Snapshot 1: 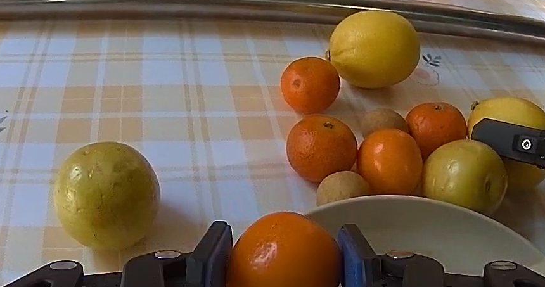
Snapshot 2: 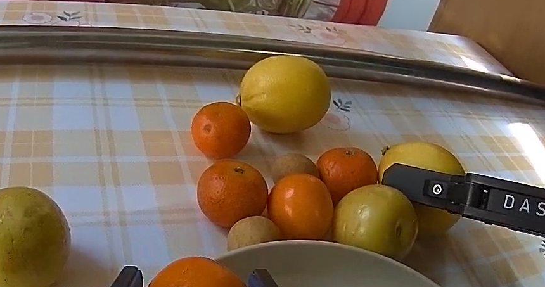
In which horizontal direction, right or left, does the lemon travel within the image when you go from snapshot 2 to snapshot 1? Right
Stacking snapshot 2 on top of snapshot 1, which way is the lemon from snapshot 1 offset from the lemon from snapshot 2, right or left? Right
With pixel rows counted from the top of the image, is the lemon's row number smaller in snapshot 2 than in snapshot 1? No
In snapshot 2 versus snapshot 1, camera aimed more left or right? Right
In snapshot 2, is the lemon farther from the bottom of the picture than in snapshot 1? No
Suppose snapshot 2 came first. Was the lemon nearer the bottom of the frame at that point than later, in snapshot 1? Yes
